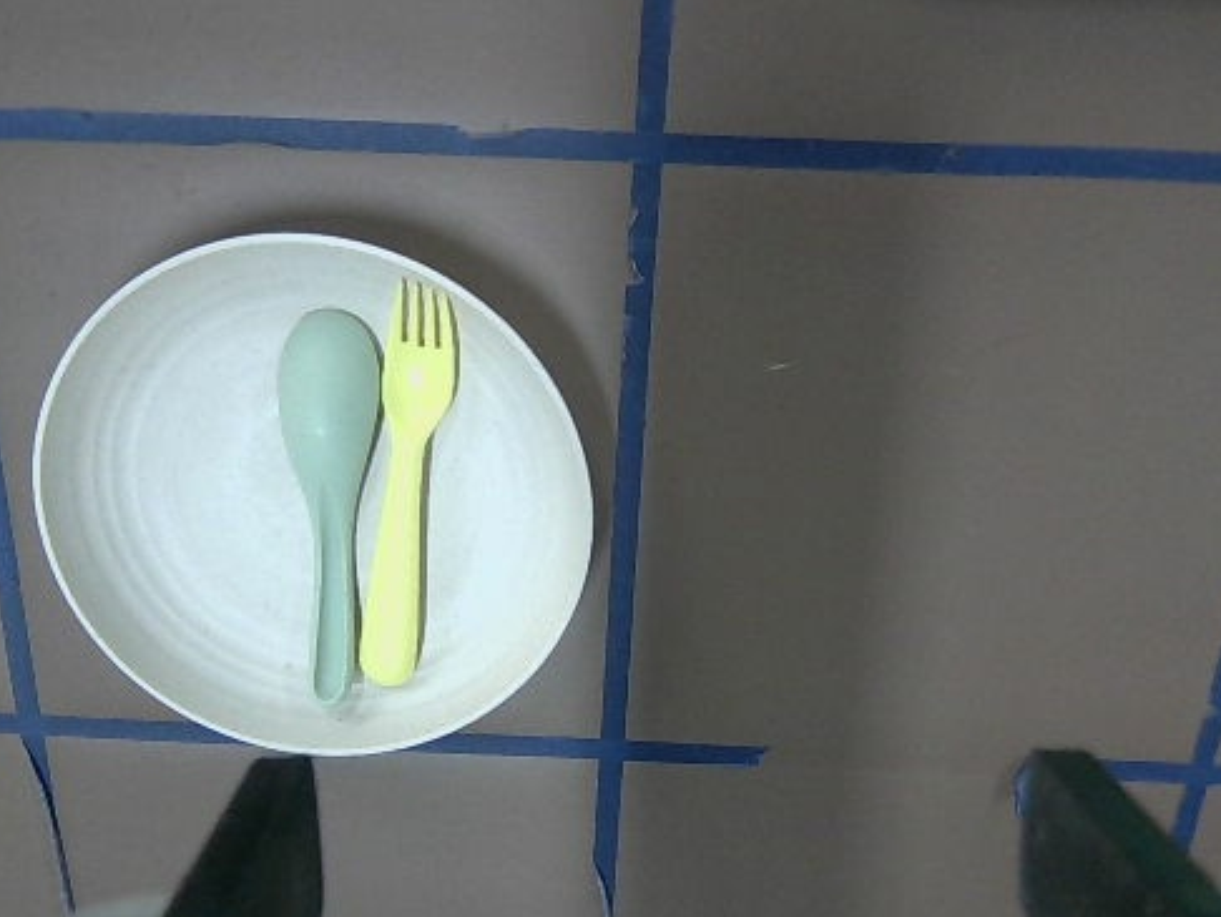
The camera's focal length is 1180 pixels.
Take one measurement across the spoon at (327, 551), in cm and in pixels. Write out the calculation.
Real span ≈ 15.1 cm
Opposite edges: (327, 310), (327, 702)
Apparent span = 702 - 310 = 392 px
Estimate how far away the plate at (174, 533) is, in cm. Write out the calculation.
Real span ≈ 19.6 cm
Opposite edges: (36, 494), (589, 494)
Apparent span = 589 - 36 = 553 px
Depth = focal length * real span / apparent span = 1180 * 19.6 / 553 = 41.8 cm
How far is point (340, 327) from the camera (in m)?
0.415
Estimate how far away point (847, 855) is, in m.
0.495
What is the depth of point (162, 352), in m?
0.419
